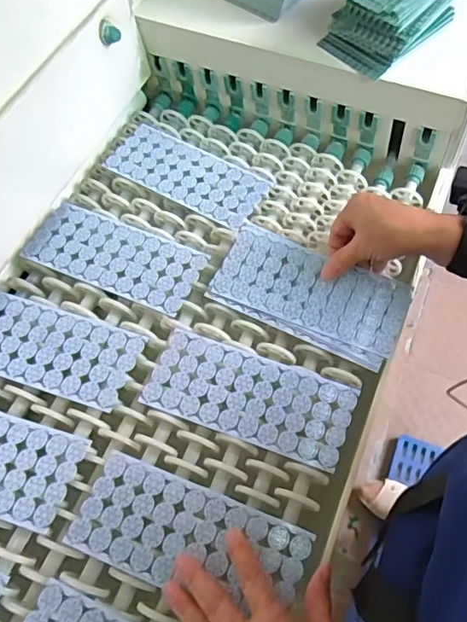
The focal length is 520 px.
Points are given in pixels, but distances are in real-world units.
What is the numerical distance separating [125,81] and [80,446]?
45.0cm

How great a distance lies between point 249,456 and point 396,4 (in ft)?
1.53

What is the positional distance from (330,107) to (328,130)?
0.126 ft

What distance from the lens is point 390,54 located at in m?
0.53

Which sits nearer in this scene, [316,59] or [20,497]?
[20,497]

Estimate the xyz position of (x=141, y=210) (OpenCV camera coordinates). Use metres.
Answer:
(-0.103, -0.121, 0.641)

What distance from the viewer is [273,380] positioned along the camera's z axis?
1.647 feet

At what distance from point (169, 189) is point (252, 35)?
20.3 cm

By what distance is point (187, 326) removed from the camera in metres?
0.55

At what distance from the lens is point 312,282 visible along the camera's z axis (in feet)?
1.75

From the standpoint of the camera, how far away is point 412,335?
1.51 m

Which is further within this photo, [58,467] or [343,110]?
[343,110]

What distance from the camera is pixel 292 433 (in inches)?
18.85

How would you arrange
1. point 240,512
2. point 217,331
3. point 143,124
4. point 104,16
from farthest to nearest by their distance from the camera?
point 143,124, point 104,16, point 217,331, point 240,512

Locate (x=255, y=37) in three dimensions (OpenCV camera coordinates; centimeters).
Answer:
(2.9, -31.8, 59.7)

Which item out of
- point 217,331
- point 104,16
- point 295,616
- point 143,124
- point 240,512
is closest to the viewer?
point 295,616

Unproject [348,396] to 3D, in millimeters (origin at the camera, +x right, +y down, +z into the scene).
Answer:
(112, 80, 485)

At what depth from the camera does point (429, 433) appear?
138.6cm

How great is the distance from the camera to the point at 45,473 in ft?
1.62

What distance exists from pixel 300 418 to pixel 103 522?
18.7cm

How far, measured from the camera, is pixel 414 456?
53.98 inches

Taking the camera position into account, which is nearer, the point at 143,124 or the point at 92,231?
the point at 92,231

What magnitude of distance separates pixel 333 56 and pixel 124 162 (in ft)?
0.91
